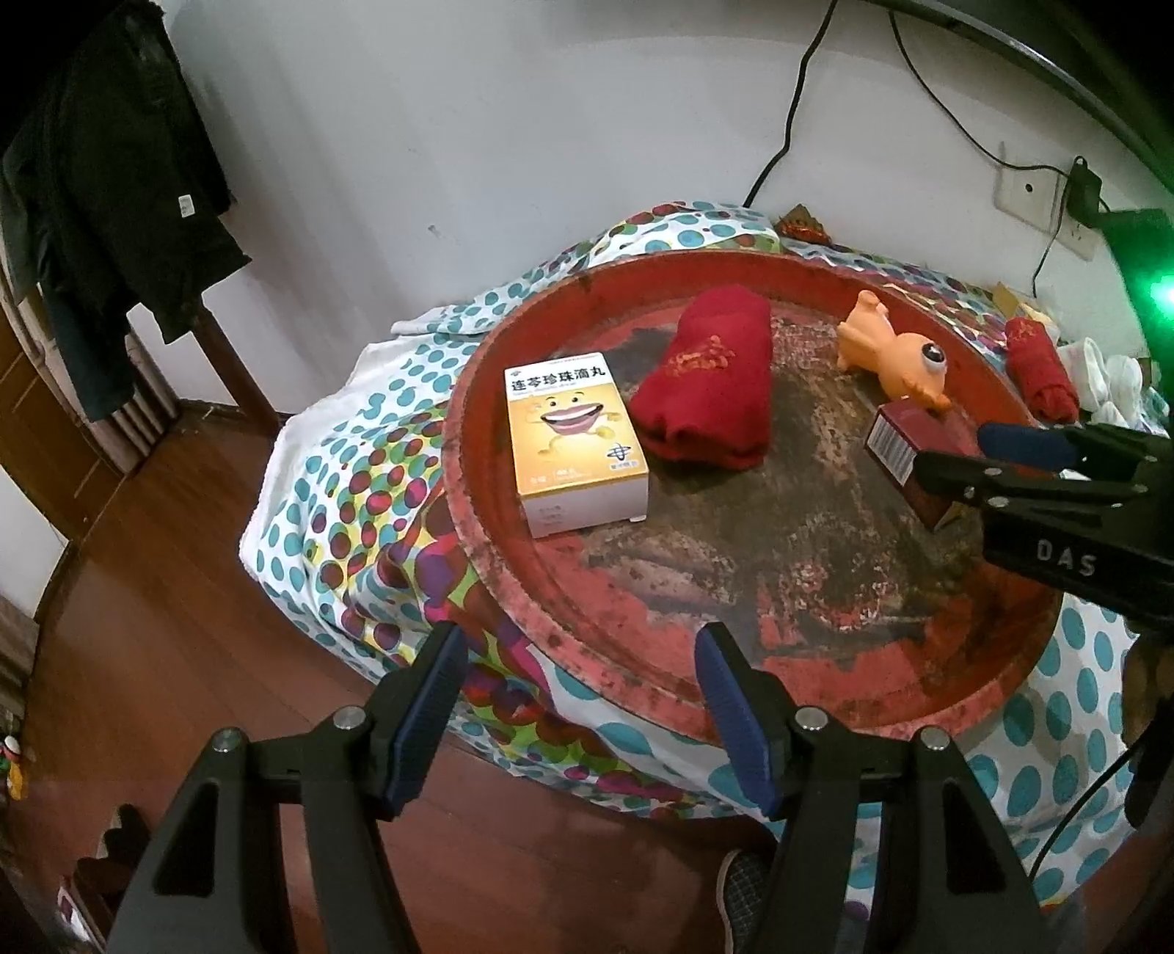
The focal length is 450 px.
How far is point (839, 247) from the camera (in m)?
0.369
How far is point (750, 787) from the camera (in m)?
0.068
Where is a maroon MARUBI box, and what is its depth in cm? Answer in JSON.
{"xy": [899, 441], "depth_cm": 17.2}
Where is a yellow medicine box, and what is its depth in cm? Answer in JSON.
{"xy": [577, 448], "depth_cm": 17.8}
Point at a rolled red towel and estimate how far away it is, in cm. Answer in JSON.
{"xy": [705, 382], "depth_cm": 17.2}
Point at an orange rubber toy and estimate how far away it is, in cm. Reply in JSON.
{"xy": [896, 353], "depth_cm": 19.2}
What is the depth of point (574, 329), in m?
0.274
